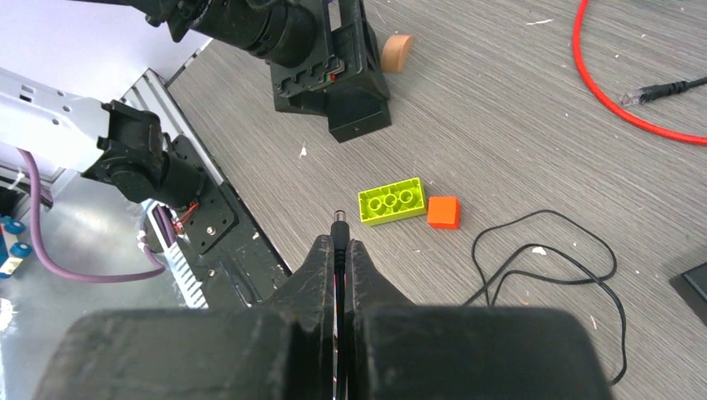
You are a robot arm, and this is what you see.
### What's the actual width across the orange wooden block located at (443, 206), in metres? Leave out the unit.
0.028

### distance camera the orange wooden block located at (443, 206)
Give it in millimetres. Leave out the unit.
326

